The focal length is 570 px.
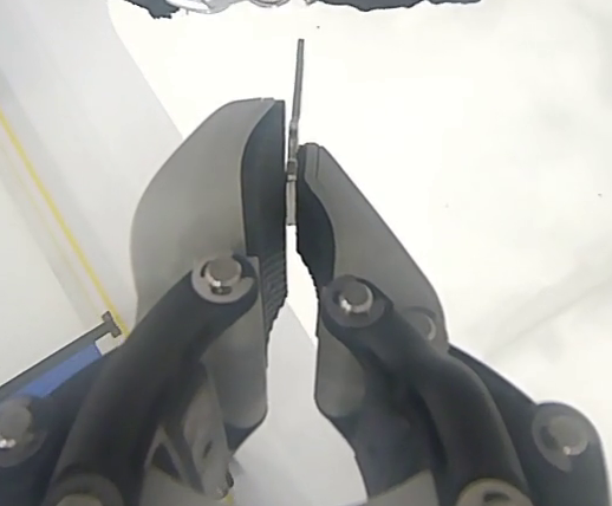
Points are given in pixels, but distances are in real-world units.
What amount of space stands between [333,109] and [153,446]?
1.381ft

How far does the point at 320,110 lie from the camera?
478mm

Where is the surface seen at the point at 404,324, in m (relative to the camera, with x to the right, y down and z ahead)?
(0.015, 0.011, 0.091)

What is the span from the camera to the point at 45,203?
3.110 m

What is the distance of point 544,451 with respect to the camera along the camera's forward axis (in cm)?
7.8

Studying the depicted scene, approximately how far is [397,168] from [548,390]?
19.0cm

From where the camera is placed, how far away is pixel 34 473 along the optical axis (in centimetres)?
7.4

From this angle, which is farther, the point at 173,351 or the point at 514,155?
the point at 514,155

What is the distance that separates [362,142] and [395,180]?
0.042 m

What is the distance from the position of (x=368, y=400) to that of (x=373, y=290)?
0.69 inches

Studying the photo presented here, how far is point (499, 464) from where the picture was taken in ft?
0.240

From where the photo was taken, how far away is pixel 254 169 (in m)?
0.104

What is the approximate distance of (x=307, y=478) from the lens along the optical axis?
232.7cm

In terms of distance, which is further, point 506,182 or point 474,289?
point 474,289

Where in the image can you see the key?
(297, 95)

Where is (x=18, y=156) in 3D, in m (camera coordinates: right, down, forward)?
(-1.633, -0.533, 3.095)

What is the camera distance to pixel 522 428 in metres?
0.081

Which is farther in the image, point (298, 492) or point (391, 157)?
point (298, 492)
